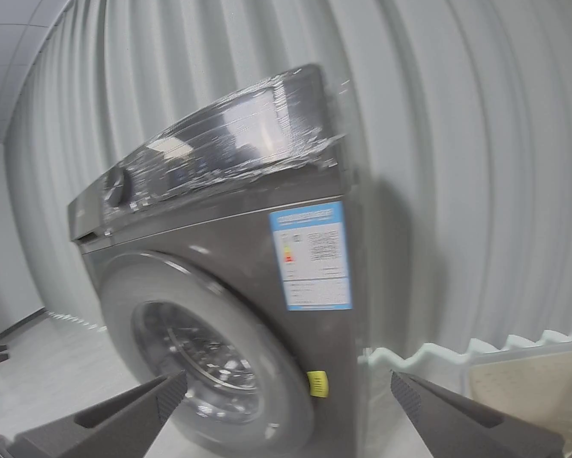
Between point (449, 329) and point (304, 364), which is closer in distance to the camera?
point (304, 364)

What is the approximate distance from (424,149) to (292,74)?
2.060 ft

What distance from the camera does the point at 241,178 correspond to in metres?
0.208

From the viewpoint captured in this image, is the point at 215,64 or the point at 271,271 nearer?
the point at 271,271

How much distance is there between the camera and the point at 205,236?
248 mm

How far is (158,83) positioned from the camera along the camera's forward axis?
87.3 cm

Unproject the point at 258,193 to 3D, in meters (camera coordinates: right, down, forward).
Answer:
(-0.026, -0.034, 0.213)

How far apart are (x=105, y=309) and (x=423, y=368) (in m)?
1.068

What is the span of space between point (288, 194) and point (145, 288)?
0.980 ft

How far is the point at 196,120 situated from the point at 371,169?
0.595m

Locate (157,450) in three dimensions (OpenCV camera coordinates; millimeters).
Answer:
(-471, 773, 479)

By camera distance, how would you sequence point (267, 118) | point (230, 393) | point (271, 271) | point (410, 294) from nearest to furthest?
point (267, 118), point (271, 271), point (230, 393), point (410, 294)

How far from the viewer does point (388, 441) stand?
0.443 metres

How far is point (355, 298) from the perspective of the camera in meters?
0.211

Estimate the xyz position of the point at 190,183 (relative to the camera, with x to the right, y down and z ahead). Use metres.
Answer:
(-0.101, -0.051, 0.228)

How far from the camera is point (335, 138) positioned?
0.177 metres

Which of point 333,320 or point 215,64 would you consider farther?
point 215,64

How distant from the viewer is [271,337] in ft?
0.853

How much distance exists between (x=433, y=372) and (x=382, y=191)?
70.8cm

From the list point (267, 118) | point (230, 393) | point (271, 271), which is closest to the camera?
point (267, 118)

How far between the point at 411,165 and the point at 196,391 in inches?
33.47

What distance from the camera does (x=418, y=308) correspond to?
70.9 centimetres

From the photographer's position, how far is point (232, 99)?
0.205 meters
